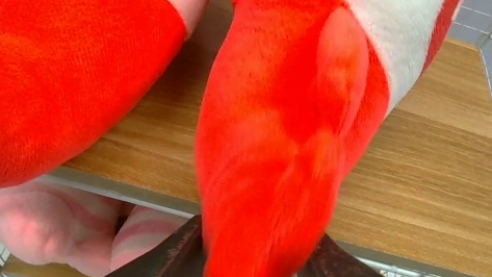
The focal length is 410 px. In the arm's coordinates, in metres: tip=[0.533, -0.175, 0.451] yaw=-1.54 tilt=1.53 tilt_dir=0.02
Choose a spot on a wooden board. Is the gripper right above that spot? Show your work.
Wooden board: at (428, 203)
Where the gripper would land: (241, 244)
Offset right in the image ≈ 0.092 m
Offset up in the image ≈ 0.033 m
Image right, in the arm's axes = (cos(yaw), sin(yaw)) = (cos(-1.54), sin(-1.54)) = (0.031, -1.000)
Image up, in the arm's axes = (-sin(yaw), cos(yaw)) = (1.000, 0.031)
Move = offset right × image right + offset up × image up = 0.092 × (0.031, -1.000) + 0.033 × (1.000, 0.031) = (0.036, -0.091) m
New position = tip + move = (0.533, -0.175) + (0.036, -0.091) = (0.569, -0.266) m
Length of the move = √(0.036² + (-0.091)²) = 0.098 m
Lined up (within 0.02 m)? 0.098 ≥ 0.02, so no
